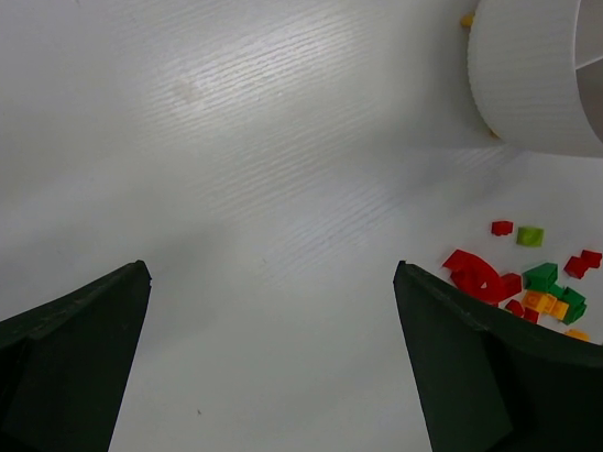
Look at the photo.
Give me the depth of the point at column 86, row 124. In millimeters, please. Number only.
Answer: 224
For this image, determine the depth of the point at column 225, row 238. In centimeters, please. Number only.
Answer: 26.9
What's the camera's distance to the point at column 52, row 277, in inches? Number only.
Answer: 9.1
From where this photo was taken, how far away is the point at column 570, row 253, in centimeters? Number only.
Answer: 41.8
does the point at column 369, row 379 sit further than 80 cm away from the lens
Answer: No.
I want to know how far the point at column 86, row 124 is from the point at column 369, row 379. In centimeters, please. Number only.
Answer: 27.0
